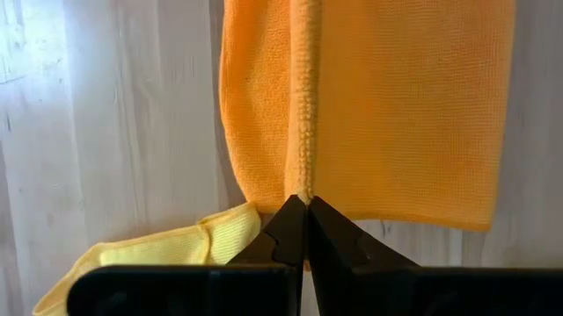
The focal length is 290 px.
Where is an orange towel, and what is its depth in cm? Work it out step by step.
Pixel: (364, 80)
Edges: (220, 94), (504, 115)
Apparent size = sqrt((504 - 220)^2 + (115 - 94)^2) = 285 px
True size ≈ 18.0 cm
Depth = focal length * true size / apparent size = 290 * 18.0 / 285 = 18.3 cm
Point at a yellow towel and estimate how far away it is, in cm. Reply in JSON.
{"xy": [204, 244], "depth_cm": 21.5}
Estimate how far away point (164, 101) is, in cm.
22.8
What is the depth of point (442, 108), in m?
0.177
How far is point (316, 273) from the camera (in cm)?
8.6
